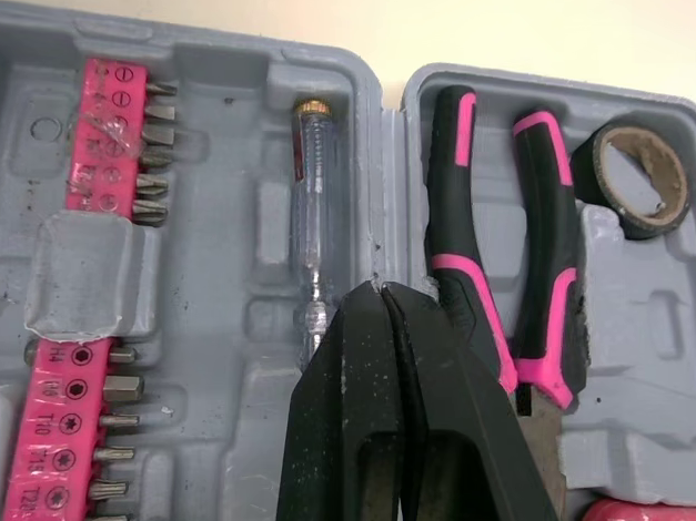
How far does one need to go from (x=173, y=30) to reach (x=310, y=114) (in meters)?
0.05

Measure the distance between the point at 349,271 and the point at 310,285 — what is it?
1.2cm

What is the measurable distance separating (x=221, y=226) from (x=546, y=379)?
0.334 feet

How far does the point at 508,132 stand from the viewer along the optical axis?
150mm

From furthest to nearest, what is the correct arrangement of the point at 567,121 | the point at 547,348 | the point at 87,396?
the point at 567,121
the point at 547,348
the point at 87,396

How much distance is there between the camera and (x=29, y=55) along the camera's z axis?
127mm

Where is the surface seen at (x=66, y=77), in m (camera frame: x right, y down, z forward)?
(-0.085, -0.056, 0.131)

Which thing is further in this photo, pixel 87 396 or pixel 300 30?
pixel 300 30

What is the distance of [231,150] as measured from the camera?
0.13 meters

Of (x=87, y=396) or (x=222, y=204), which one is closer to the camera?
(x=87, y=396)

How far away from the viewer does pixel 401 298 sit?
0.285ft

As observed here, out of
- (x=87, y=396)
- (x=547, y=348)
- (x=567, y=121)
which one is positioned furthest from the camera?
(x=567, y=121)

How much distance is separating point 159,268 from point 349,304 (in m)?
0.06

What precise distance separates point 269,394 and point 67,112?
0.10 m

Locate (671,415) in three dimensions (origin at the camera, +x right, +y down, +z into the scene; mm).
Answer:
(102, 49, 136)

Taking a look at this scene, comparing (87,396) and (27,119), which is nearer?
(87,396)

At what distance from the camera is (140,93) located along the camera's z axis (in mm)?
124

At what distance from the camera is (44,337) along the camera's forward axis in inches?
4.01

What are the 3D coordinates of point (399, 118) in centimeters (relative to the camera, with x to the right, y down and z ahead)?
(1.6, -4.4, 13.4)

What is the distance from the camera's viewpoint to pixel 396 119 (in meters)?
0.13

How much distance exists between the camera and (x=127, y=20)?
0.12 metres

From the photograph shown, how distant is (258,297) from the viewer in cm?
12.3

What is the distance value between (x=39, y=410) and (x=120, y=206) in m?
0.05
